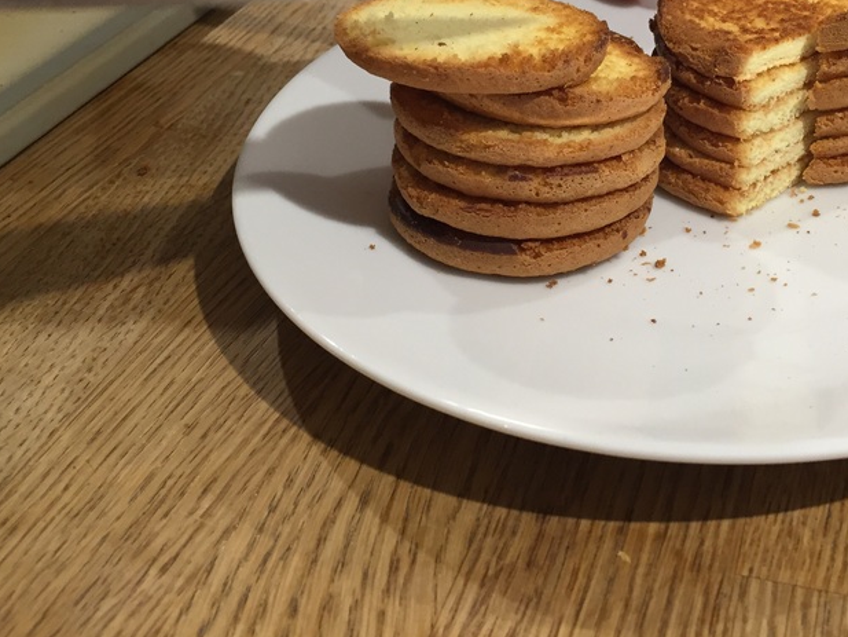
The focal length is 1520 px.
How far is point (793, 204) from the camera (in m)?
0.470
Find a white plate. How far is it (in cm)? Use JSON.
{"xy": [770, 281], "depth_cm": 42.7}
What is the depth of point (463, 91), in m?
0.407
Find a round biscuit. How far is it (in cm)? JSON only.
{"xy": [473, 40], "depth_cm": 42.4}
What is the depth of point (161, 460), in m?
0.382
